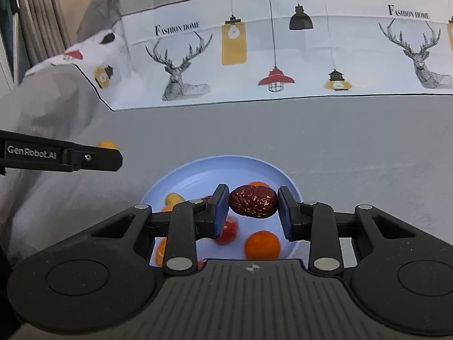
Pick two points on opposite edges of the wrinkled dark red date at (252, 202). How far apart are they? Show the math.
Actual size ~ 1.8 cm
Edges: (251, 217), (255, 186)
Size in pixels = sqrt((255 - 251)**2 + (217 - 186)**2) = 31 px
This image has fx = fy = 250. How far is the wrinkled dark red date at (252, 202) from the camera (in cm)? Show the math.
Distance from the camera = focal length * actual size / size in pixels = 250 * 1.8 / 31 = 14.5 cm
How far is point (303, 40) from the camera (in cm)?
55.9
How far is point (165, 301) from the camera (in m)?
0.04
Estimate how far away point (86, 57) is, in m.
0.53
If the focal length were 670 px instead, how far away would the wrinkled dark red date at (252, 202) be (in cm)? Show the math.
Distance from the camera = focal length * actual size / size in pixels = 670 * 1.8 / 31 = 38.9 cm
